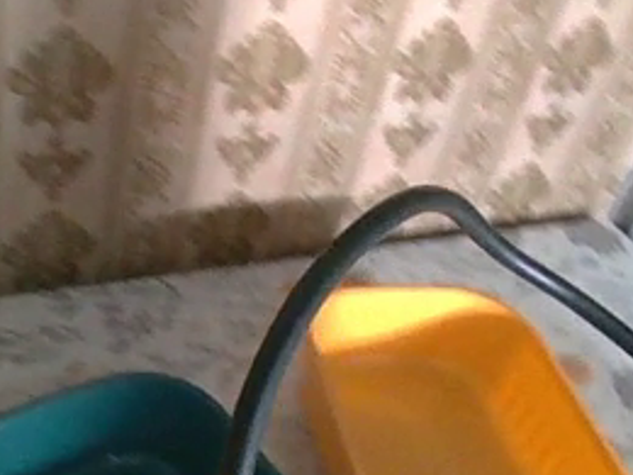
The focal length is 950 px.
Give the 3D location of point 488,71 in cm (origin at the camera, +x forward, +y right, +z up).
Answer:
(75.1, 13.0, 12.7)

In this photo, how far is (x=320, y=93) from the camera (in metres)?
0.686

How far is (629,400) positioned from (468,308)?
152 millimetres

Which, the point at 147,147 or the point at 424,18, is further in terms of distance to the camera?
the point at 424,18

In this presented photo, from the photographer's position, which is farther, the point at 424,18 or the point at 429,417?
the point at 424,18

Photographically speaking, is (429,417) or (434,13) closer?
(429,417)

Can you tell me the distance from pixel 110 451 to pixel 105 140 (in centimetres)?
20.7

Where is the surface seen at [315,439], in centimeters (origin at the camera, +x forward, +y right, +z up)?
(58.7, -0.2, -12.4)

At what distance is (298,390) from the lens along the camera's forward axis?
0.636 m

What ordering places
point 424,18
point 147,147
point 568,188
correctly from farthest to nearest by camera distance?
point 568,188 → point 424,18 → point 147,147

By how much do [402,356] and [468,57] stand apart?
0.233 m

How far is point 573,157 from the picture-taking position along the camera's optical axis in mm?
867

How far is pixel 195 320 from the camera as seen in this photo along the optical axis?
67.1 cm

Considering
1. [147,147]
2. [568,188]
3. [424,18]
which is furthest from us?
[568,188]

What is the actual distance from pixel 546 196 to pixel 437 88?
0.660 ft

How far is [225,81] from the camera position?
63.9cm

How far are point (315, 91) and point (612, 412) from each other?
1.023ft

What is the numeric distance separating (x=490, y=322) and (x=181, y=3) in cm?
29.5

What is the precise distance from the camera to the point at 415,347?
673mm

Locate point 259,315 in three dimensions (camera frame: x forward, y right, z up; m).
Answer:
(0.692, -0.043, -0.057)

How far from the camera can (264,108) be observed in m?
0.670

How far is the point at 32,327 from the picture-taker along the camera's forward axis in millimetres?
624

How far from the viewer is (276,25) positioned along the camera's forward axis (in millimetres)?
632
